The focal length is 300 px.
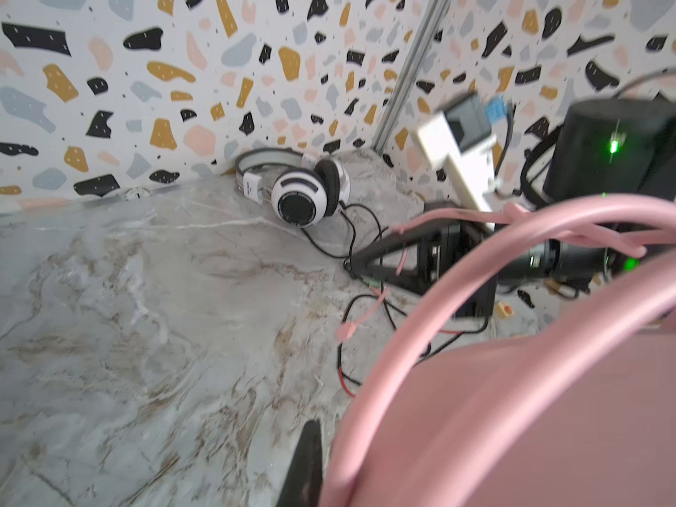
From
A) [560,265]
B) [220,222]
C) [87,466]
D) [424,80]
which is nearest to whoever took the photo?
[560,265]

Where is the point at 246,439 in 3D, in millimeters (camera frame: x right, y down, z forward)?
(-108, 204, 342)

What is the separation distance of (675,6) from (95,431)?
92.2 cm

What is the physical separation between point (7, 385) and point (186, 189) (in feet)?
1.127

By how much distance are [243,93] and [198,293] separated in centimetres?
33.7

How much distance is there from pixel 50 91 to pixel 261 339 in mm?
392

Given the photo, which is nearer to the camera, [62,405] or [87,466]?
[87,466]

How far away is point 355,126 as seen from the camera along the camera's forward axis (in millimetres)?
792

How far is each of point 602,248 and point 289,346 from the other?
0.359 m

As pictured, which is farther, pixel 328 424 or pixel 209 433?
pixel 328 424

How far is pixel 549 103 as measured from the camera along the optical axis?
0.593m

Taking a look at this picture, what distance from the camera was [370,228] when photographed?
2.107 ft

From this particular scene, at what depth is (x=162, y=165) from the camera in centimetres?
53.7

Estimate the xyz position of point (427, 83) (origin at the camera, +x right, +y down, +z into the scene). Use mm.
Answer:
(217, -381, 746)

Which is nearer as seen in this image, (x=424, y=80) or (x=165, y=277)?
(x=165, y=277)

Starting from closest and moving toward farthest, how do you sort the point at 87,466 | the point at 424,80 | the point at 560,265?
1. the point at 560,265
2. the point at 87,466
3. the point at 424,80

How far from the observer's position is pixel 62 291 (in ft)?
1.238

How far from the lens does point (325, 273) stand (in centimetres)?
53.0

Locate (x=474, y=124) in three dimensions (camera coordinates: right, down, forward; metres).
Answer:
(0.093, -0.081, 0.208)

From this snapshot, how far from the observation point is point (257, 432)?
35.0 centimetres

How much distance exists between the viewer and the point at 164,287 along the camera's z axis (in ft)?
1.383

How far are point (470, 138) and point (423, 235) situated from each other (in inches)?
2.80

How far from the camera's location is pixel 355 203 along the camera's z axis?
0.668 metres
